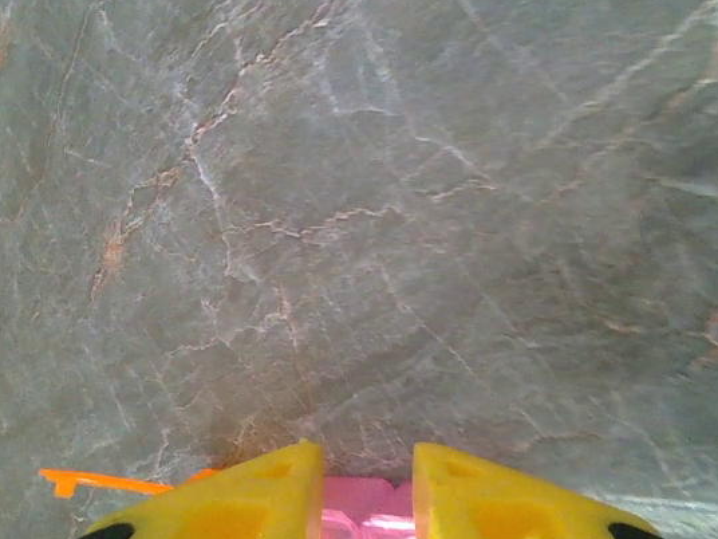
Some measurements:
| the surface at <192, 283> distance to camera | 17.9 cm. |
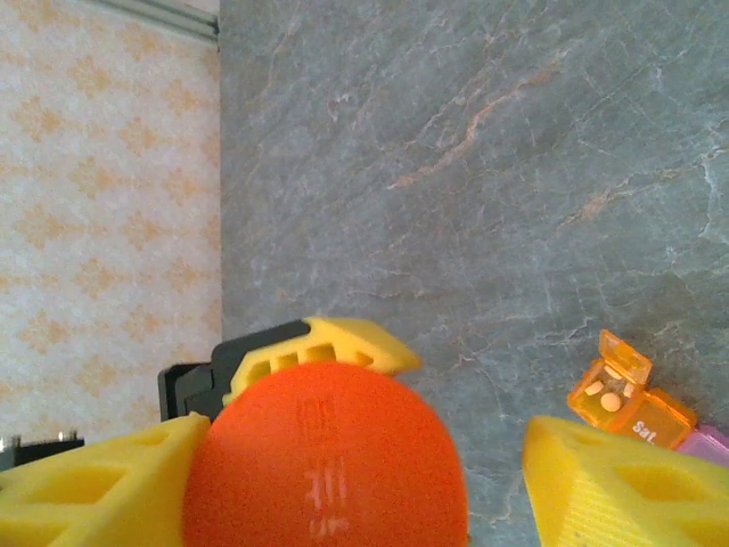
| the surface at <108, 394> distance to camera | 65.3 cm. |
